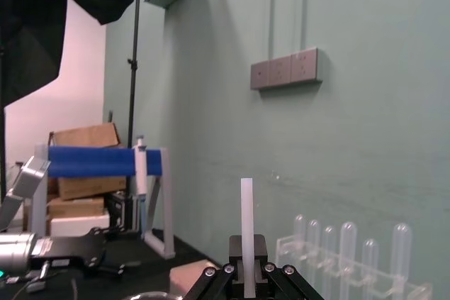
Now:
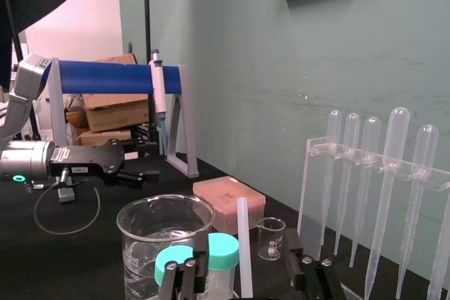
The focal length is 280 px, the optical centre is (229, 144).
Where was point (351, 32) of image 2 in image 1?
[314, 124]
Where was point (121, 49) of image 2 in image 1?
[101, 115]
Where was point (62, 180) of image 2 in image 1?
[42, 275]
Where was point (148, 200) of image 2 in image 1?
[130, 299]
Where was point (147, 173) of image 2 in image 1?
[128, 264]
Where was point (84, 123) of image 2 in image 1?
[54, 189]
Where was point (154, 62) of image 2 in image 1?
[139, 147]
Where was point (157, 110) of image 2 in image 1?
[138, 192]
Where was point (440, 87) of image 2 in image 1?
[390, 177]
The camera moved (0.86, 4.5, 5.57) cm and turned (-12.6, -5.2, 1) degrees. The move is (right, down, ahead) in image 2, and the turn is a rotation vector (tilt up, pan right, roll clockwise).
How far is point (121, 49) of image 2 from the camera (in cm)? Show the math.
Same point in image 1: (101, 115)
Lens distortion: small
Without the rotation = (101, 115) rotated by (12.6, 5.2, -1) degrees = (124, 55)
Shift in y = 55 − 49 = 6 px, too small to triangulate
Depth by eye ≈ 245.4 cm
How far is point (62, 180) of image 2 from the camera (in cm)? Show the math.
Same point in image 1: (42, 275)
Lens distortion: small
Without the rotation = (42, 275) rotated by (12.6, 5.2, -1) degrees = (90, 204)
Shift in x = 90 − 62 = 28 px
Pixels from centre = 90 − 229 = -139 px
Depth = (focal length × move right − pixels from centre × move ahead) ÷ shift = (280 × 0.86 − (-139) × 5.57) ÷ 28 = (240.8 − (-774.23)) ÷ 28 = 1015.03 ÷ 28 = 36.3 cm
